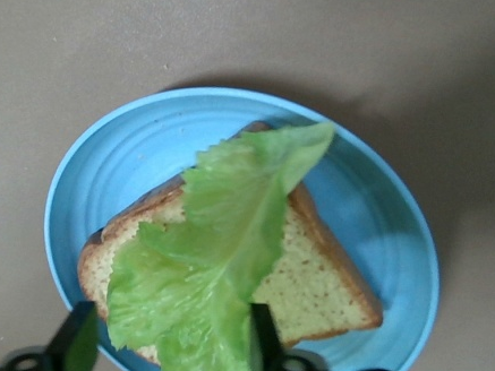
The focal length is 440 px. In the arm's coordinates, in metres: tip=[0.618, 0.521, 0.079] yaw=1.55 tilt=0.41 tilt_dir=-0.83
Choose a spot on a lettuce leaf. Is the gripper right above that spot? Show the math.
Lettuce leaf: pixel (185, 277)
Where the gripper would land: (191, 294)
Gap right in the picture ≈ -0.004 m
Gap up in the picture ≈ 0.006 m
Picture right, in the arm's axes = (cos(yaw), sin(yaw)) = (cos(1.55), sin(1.55)) = (0.021, 1.000)
Picture up, in the arm's axes = (-sin(yaw), cos(yaw)) = (-1.000, 0.021)
Move = gap right · picture right + gap up · picture up = -0.004 · (0.021, 1.000) + 0.006 · (-1.000, 0.021) = (-0.006, -0.004) m
Target = tip + move = (0.618, 0.521) + (-0.006, -0.004) = (0.612, 0.517) m
Length of the move = √((-0.006)² + (-0.004)²) = 0.007 m
Lined up (within 0.02 m)? 0.007 < 0.02, so yes
